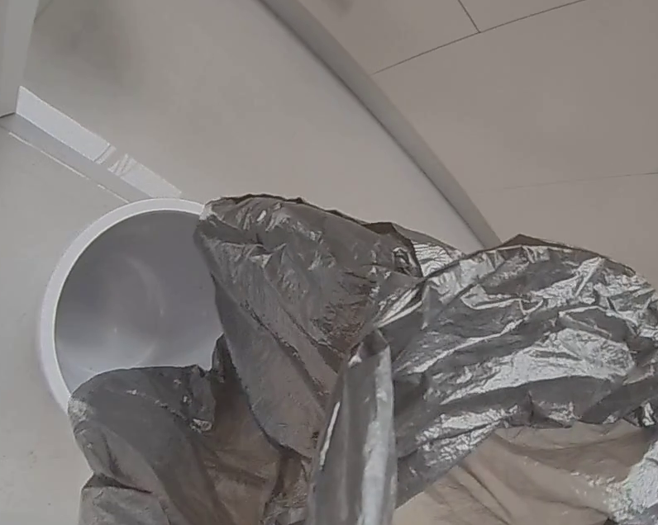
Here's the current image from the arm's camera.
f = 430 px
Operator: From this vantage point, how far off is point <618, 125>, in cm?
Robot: That's 62.5cm.
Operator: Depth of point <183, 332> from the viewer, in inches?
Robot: Roughly 21.5in from the viewpoint.
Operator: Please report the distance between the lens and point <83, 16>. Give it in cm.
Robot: Close to 51.4cm.
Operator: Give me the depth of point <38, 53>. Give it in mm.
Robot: About 473mm.
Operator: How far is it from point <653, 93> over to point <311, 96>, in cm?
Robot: That's roughly 58.6cm.
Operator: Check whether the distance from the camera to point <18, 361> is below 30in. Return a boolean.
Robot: True
